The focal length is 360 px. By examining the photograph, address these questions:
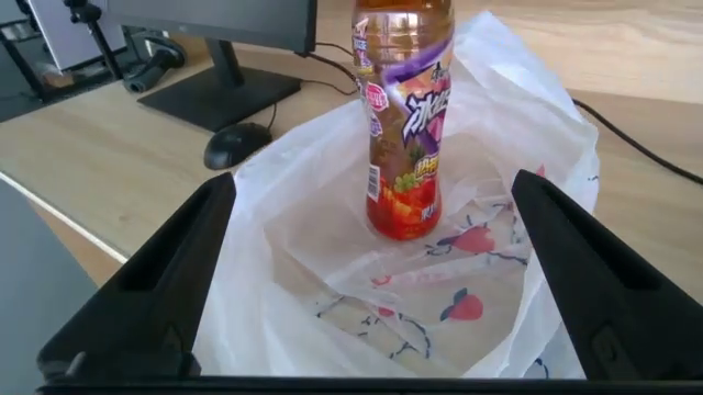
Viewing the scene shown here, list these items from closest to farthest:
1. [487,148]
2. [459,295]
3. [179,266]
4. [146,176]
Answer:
[179,266], [459,295], [487,148], [146,176]

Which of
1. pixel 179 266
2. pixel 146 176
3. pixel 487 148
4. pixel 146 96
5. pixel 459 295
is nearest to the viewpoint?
pixel 179 266

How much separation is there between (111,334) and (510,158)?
1.009ft

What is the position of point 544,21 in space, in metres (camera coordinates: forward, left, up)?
(0.450, -0.245, 0.225)

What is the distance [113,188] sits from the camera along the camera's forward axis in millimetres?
390

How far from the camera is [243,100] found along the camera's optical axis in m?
0.516

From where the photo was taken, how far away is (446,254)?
0.869 ft

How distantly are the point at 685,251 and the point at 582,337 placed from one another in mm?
245

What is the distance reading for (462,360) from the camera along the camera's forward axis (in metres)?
0.203

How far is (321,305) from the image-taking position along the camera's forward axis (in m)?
0.234

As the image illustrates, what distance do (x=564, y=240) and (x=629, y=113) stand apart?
41.4 cm

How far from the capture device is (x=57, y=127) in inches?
20.99

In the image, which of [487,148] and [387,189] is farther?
[487,148]

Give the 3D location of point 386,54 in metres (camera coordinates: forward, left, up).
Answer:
(0.193, -0.019, 0.078)

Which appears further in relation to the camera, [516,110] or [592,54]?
[592,54]

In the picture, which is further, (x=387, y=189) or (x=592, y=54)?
(x=592, y=54)

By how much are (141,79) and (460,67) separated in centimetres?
57.6

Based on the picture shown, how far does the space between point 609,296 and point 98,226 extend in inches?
15.61

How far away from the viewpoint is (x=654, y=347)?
0.066 metres

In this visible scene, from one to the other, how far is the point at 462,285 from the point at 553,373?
0.228ft

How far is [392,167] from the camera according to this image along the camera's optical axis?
240mm

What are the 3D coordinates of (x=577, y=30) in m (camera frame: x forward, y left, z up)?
(0.437, -0.279, 0.208)

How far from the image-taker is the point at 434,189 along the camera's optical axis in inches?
10.25
